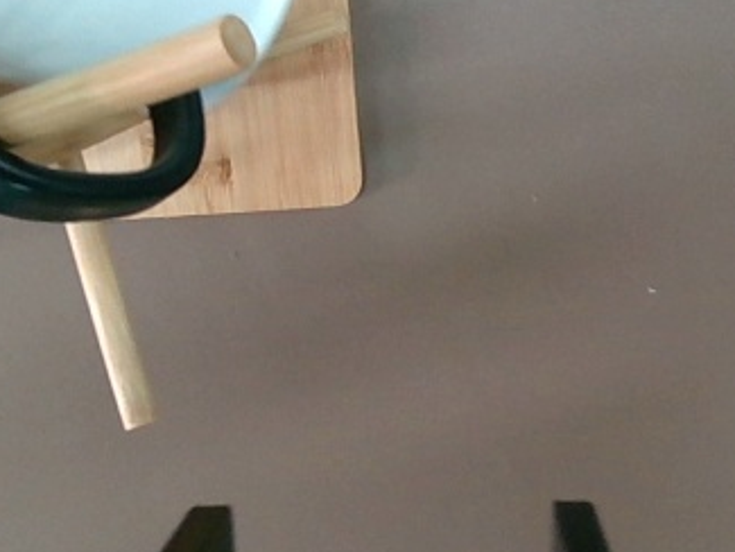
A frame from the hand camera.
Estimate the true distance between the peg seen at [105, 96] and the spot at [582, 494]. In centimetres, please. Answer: Roughly 45.3 cm.
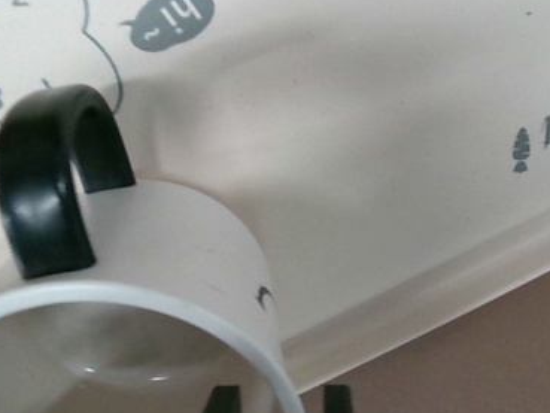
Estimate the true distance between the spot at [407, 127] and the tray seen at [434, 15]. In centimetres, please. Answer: Roughly 3.8 cm.
